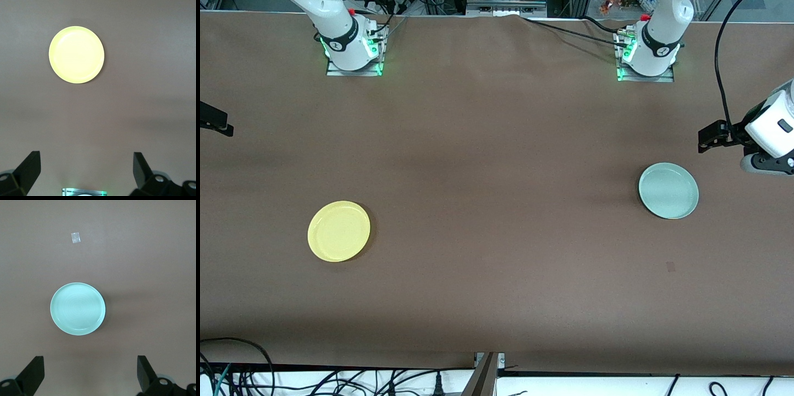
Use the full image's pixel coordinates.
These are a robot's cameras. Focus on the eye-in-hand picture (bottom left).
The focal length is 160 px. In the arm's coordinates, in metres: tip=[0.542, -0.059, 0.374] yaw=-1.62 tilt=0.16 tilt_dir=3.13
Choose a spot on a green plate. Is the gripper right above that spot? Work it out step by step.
Green plate: pixel (78, 309)
Going straight down, the gripper lands at: (96, 290)
Error right in the image ≈ -0.066 m
Error up in the image ≈ -0.064 m
Image right, in the arm's axes = (cos(yaw), sin(yaw)) = (cos(-1.62), sin(-1.62)) = (-0.049, -0.999)
Image up, in the arm's axes = (-sin(yaw), cos(yaw)) = (0.999, -0.049)
Move = error right × image right + error up × image up = -0.066 × (-0.049, -0.999) + (-0.064) × (0.999, -0.049) = (-0.061, 0.069) m
Goal = tip + move = (0.542, -0.059) + (-0.061, 0.069) = (0.481, 0.010) m
Length of the move = √((-0.061)² + 0.069²) = 0.092 m
Lined up (within 0.02 m)? 0.092 ≥ 0.02, so no
